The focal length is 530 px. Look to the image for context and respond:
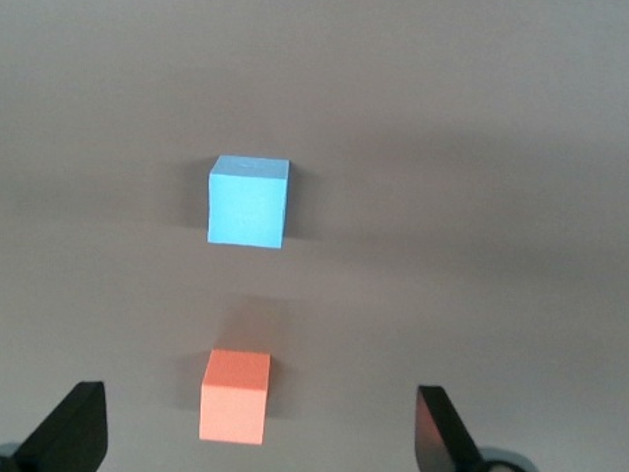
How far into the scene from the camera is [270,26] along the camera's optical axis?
16.81 inches

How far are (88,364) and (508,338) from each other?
433 mm

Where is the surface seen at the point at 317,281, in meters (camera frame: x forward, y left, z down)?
(0.518, -0.002, 0.044)

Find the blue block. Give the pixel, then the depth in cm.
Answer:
[250,199], 41.9 cm

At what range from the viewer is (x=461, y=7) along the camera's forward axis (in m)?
0.424

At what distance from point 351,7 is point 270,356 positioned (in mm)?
344

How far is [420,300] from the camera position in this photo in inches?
20.78

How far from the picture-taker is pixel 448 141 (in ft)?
1.533

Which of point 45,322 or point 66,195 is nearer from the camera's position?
point 66,195

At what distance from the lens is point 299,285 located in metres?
0.519

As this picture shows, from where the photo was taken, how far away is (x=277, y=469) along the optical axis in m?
0.607

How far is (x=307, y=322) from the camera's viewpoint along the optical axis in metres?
0.535

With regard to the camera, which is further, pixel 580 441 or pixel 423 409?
pixel 580 441

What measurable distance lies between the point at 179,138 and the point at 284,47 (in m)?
0.122

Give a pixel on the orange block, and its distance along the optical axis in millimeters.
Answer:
(236, 394), 496 millimeters

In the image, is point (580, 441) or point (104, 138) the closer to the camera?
point (104, 138)

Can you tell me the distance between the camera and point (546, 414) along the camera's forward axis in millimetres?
583

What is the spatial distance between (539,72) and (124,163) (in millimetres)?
371

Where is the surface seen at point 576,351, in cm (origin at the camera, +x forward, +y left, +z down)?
(55.3, -26.9, 11.8)
